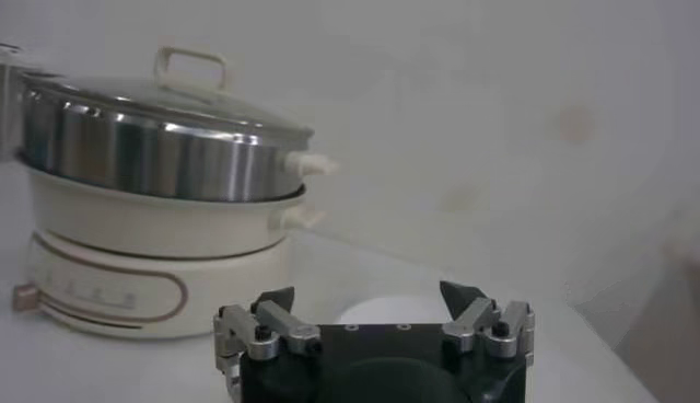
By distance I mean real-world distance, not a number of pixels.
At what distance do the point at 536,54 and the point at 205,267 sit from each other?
612mm

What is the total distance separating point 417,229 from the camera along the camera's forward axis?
0.72 m

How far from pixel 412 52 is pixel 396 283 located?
41.1 centimetres

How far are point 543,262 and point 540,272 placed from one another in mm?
20

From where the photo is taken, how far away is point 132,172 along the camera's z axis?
0.29 meters

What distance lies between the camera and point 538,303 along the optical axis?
0.65 m

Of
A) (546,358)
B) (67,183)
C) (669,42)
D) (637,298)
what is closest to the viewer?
(67,183)

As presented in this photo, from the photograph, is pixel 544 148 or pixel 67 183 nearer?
pixel 67 183

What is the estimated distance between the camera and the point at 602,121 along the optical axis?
606mm

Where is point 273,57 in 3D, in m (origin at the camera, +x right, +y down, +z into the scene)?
(-0.160, -0.305, 0.729)

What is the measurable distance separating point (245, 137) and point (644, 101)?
64.3 cm

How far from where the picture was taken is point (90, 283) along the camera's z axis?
1.035 ft

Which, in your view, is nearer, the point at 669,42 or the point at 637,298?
the point at 669,42

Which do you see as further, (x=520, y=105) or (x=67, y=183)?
(x=520, y=105)

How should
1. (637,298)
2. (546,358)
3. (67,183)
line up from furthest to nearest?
(637,298) → (546,358) → (67,183)

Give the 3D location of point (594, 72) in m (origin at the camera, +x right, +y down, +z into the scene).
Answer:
(0.401, -0.224, 0.592)

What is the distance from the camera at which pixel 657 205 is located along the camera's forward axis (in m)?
0.62

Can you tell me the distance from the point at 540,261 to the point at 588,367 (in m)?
0.23

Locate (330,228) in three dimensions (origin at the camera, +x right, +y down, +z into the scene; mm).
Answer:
(-46, 42, 753)

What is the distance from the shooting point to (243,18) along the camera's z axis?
0.73 m

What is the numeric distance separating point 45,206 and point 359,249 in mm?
501

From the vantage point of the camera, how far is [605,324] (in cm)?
68.0

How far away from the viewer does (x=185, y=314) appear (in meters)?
0.35
